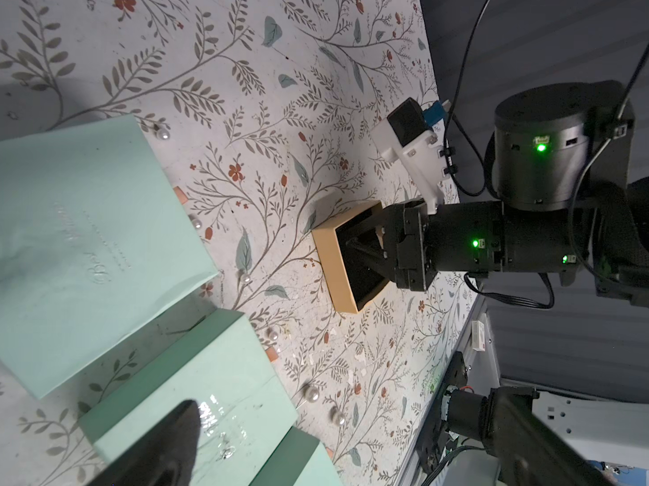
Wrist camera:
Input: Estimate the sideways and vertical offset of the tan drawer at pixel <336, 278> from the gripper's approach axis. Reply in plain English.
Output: To line the gripper up with the tan drawer at pixel <336, 278> in its own frame, it should move 0.8 cm to the left and 7.7 cm down.
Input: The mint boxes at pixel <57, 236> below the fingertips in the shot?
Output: No.
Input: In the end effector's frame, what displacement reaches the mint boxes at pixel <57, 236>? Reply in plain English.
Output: 12.5 cm to the left, 3.2 cm up and 5.6 cm forward in the hand's frame.
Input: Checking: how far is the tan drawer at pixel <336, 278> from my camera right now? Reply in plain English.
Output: 30.1 cm, roughly.
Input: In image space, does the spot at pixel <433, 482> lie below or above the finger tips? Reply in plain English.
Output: In the photo, the spot at pixel <433, 482> is below the finger tips.
